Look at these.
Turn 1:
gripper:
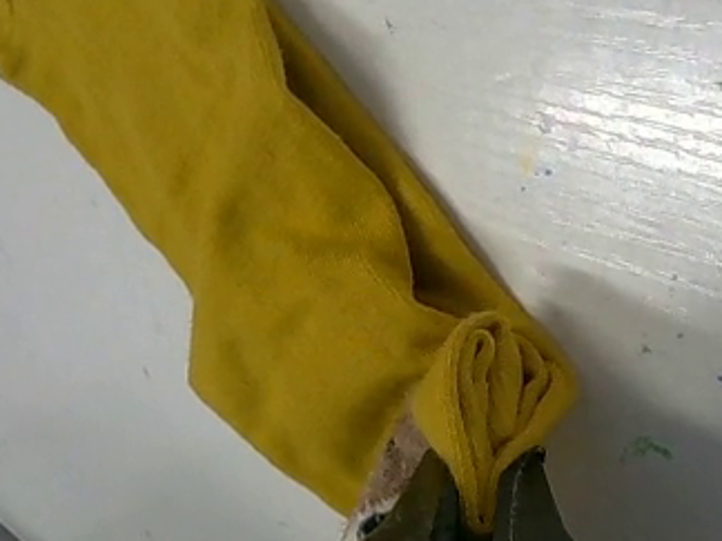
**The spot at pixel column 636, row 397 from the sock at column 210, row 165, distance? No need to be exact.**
About 10 centimetres.

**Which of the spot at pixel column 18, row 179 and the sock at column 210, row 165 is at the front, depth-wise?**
The sock at column 210, row 165.

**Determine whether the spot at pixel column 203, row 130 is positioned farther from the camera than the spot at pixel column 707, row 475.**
Yes.

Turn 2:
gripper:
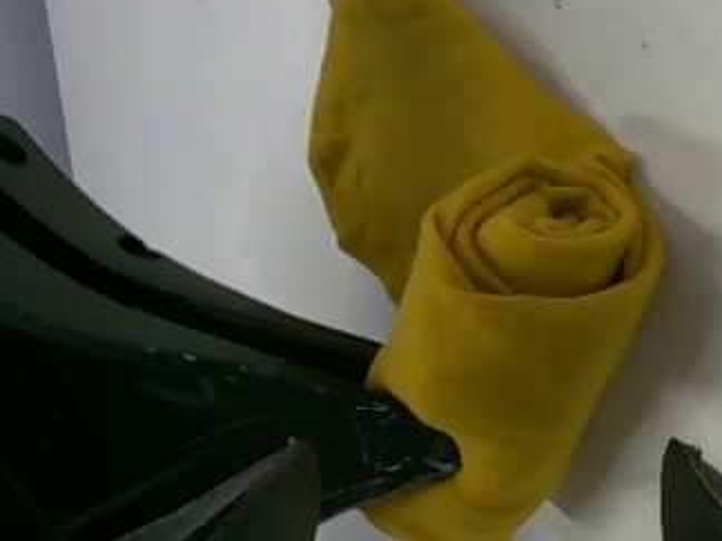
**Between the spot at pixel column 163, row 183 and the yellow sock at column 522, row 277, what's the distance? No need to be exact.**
About 33 centimetres.

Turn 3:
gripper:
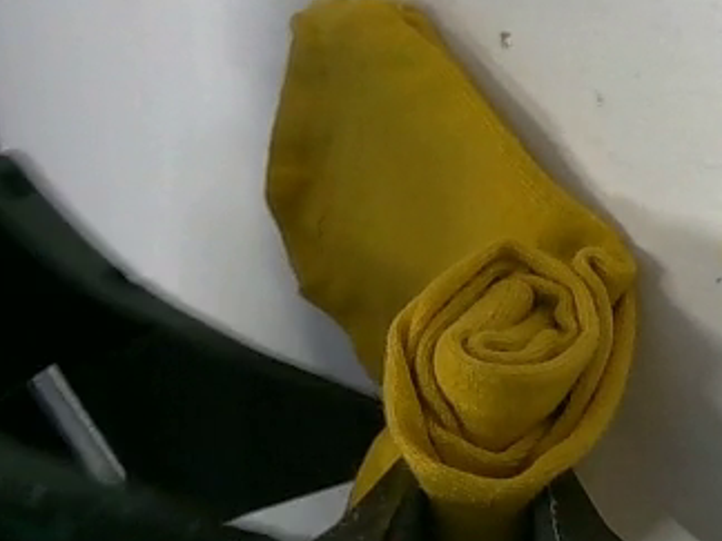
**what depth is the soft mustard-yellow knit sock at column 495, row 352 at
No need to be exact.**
About 13 centimetres.

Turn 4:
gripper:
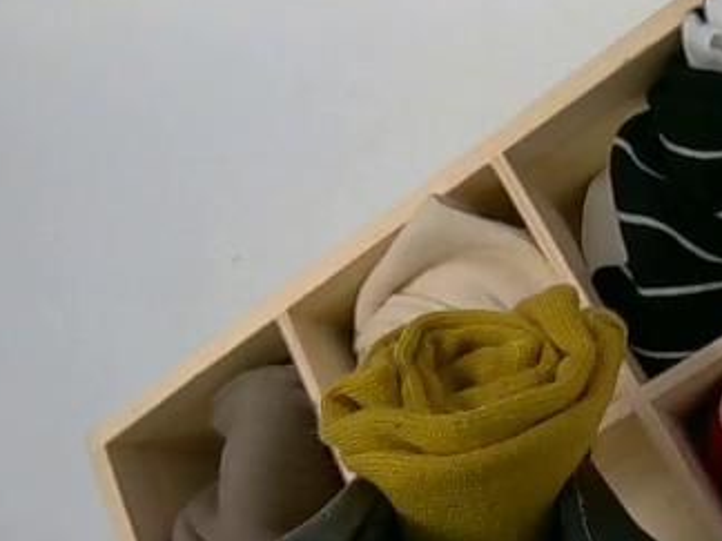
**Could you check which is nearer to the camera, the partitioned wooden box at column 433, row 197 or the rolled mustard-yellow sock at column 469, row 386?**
The rolled mustard-yellow sock.

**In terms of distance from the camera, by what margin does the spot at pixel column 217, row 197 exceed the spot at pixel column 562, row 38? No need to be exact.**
About 6 centimetres.

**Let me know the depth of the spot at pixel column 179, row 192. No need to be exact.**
About 36 centimetres.

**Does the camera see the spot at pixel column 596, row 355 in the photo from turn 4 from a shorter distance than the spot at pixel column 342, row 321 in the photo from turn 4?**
Yes.

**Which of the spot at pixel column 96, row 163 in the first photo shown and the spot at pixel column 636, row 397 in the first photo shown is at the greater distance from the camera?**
The spot at pixel column 96, row 163 in the first photo shown.

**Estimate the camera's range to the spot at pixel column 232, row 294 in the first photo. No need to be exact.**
About 19 centimetres.

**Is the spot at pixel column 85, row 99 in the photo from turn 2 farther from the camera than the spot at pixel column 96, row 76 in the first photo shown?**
Yes.

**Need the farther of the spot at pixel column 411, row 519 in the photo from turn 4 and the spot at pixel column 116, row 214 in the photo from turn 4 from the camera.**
The spot at pixel column 116, row 214 in the photo from turn 4.

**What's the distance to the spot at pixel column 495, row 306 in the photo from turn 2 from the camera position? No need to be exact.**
About 14 centimetres.

